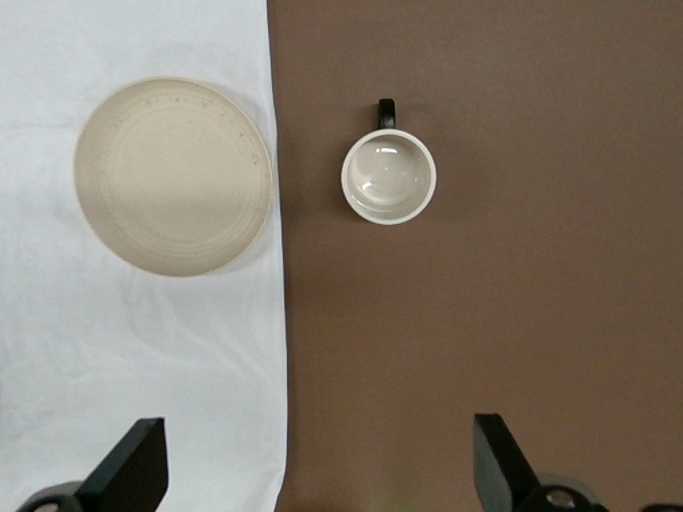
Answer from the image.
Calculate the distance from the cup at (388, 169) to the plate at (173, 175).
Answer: They're about 24.8 cm apart.
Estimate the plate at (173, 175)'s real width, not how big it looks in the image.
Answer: Around 22.8 cm across.
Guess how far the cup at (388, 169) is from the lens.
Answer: Maybe 59.4 cm.
